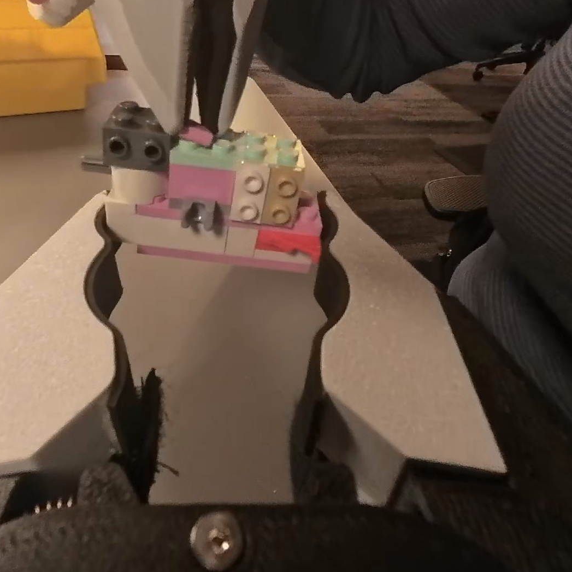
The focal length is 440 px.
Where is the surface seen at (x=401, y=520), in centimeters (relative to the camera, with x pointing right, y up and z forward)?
(1.3, -2.7, 5.8)

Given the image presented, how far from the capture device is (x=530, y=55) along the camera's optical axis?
8.466 feet

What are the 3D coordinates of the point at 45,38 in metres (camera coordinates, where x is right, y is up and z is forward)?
(-0.196, 0.202, 0.314)

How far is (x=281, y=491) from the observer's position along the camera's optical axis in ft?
0.581

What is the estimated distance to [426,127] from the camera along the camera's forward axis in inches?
91.41

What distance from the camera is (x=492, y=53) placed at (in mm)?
340

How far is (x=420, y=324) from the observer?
9.1 centimetres

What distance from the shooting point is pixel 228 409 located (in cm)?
19.7

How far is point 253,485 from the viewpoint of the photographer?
17.7 cm

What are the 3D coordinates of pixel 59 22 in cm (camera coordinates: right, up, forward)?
(-6.4, 7.5, 11.0)

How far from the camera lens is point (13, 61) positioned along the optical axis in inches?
12.38

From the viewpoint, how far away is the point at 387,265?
0.342 feet

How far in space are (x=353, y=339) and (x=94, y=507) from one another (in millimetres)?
50

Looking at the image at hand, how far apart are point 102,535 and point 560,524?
0.186 ft
